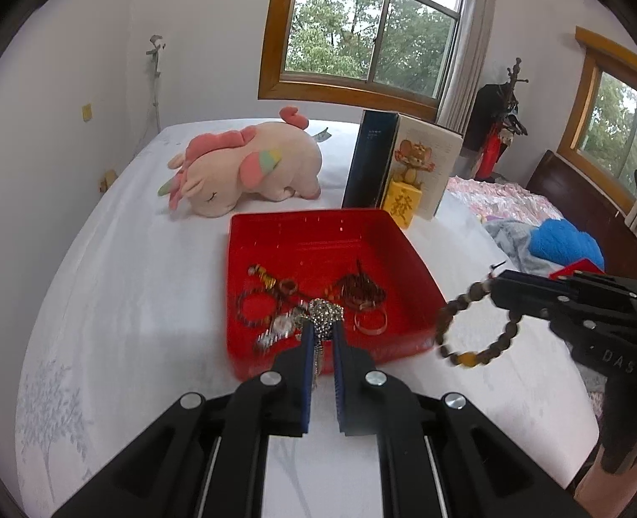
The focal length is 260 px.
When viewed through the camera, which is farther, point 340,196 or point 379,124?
point 340,196

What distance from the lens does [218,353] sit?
0.904ft

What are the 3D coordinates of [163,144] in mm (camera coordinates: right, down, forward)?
(-570, -426, 760)

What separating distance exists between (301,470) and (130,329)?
0.28m

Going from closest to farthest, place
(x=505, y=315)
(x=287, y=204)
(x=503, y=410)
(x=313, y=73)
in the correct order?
(x=503, y=410) < (x=505, y=315) < (x=287, y=204) < (x=313, y=73)

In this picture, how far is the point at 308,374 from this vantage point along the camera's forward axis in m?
0.08

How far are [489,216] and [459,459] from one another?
118.7 cm

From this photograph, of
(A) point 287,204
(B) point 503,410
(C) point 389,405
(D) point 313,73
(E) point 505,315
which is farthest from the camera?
(D) point 313,73

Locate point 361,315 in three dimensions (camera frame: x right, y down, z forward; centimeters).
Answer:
(5.8, 7.6, 34.0)

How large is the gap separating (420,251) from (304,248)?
0.721ft

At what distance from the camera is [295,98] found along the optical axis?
1582 millimetres

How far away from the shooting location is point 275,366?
0.295 ft

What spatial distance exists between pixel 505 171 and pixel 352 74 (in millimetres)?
1932

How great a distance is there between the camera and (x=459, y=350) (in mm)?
307

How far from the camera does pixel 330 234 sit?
432 millimetres

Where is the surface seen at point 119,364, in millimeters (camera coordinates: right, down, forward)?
(-254, 130, 235)

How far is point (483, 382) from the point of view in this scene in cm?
27.1

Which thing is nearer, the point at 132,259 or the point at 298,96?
the point at 132,259

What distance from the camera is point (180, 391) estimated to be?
232 mm

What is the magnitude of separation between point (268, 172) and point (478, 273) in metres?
0.43

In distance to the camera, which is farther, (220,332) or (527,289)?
(220,332)

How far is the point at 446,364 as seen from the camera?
0.957ft

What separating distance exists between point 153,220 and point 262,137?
269 mm
